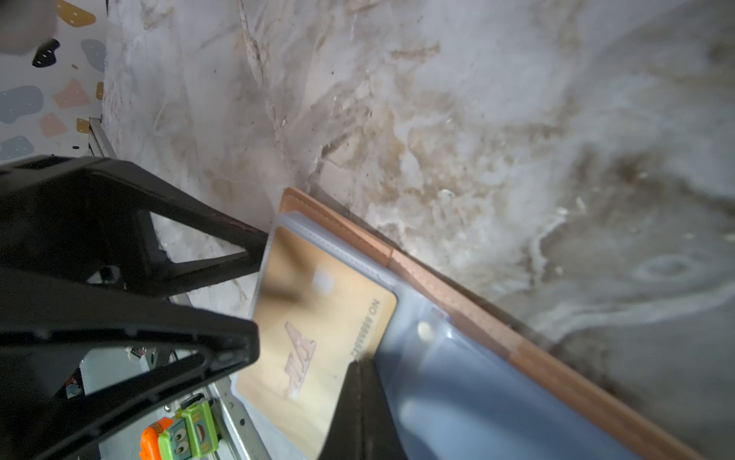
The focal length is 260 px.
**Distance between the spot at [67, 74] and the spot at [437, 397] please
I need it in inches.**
23.7 inches or so.

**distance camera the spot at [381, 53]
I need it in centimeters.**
I'd say 9.3 centimeters.

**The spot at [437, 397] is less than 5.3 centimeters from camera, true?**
No.

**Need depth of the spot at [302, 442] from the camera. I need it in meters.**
Approximately 0.110 meters.

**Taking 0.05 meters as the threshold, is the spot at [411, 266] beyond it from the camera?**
Yes.

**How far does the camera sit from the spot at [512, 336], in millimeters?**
Estimated at 70 millimeters.

